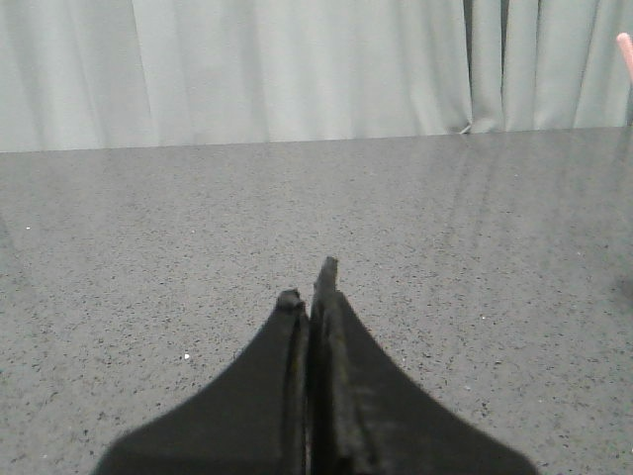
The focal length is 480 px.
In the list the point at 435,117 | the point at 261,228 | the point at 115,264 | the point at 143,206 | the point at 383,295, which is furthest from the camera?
the point at 435,117

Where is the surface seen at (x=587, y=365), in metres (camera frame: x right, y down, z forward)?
(0.183, 0.102, 0.332)

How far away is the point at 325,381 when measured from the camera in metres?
0.088

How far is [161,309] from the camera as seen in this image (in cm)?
40.2

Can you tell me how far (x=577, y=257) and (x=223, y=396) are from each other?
0.464 m

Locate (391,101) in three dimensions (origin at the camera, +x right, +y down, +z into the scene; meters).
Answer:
(0.122, -0.188, 0.800)

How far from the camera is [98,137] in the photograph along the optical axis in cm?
79.8

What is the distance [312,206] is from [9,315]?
12.53 inches

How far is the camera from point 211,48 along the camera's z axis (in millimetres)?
740

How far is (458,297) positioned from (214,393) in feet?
1.186

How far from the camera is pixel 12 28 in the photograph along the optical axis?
28.43 inches

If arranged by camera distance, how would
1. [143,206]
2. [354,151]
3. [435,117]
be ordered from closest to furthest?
1. [143,206]
2. [354,151]
3. [435,117]

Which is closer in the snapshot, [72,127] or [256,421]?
[256,421]

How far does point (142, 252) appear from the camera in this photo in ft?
1.602

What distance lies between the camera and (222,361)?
0.344 metres

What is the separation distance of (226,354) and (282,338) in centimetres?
27.4

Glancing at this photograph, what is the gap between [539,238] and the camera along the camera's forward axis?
493 mm

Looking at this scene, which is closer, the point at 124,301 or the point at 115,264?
the point at 124,301

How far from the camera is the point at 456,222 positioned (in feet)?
1.745

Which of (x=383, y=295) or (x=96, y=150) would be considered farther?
(x=96, y=150)

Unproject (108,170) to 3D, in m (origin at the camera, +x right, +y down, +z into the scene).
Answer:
(-0.304, -0.065, 0.709)

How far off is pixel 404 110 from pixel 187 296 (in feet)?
1.732

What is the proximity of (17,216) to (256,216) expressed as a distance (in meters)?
0.284
